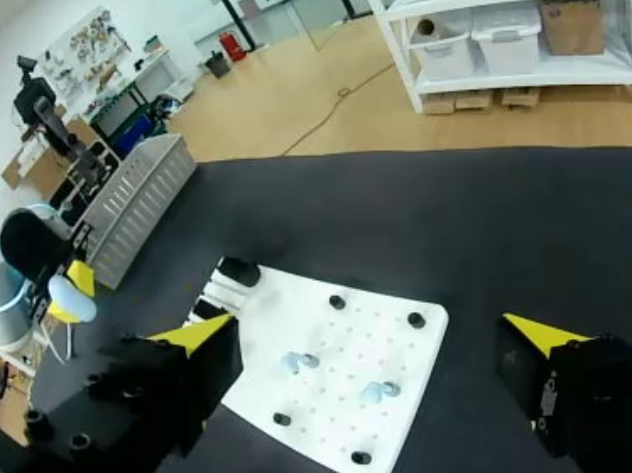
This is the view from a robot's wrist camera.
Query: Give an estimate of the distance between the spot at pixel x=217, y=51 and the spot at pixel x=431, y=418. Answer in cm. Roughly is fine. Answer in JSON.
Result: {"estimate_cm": 495}
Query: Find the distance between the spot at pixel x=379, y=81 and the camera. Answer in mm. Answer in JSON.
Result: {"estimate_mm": 2090}
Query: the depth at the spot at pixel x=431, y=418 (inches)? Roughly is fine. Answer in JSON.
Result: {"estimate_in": 9}
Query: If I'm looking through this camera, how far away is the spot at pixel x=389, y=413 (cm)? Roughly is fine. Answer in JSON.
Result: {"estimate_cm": 25}
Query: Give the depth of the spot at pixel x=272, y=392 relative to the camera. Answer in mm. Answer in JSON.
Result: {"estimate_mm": 310}
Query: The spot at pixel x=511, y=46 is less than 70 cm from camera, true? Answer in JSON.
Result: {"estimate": false}
